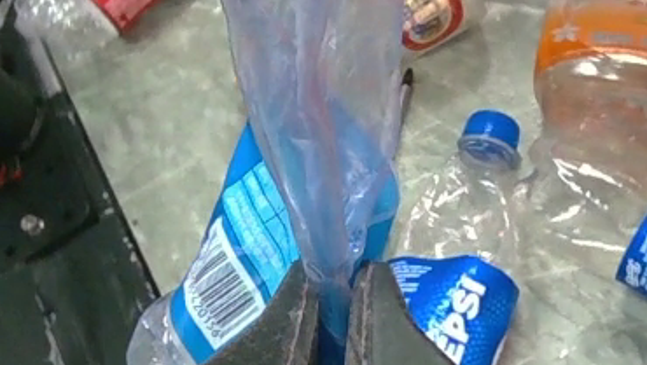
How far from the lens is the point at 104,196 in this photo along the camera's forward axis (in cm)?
48.3

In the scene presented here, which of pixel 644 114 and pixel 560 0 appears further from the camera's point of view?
pixel 560 0

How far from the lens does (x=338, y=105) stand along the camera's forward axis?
118mm

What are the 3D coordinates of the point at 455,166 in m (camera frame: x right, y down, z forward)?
(0.073, -0.009, 0.413)

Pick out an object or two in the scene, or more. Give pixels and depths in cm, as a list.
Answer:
- crushed blue-tinted bottle (296, 32): 11.3 cm

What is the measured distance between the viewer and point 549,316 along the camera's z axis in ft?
1.208

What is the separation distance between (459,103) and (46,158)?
267mm

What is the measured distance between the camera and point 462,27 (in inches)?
17.15

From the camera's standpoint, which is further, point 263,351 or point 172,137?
point 172,137

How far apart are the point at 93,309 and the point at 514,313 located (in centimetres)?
23.9

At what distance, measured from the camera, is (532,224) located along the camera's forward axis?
0.391 m

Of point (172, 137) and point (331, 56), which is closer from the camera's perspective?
point (331, 56)

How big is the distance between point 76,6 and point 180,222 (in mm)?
170

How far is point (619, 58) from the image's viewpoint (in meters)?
0.342

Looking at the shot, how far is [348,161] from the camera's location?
0.400ft

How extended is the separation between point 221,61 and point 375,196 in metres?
0.402

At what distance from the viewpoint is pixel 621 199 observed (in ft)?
1.258

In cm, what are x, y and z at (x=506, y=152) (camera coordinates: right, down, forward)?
(9.7, -1.6, 39.7)
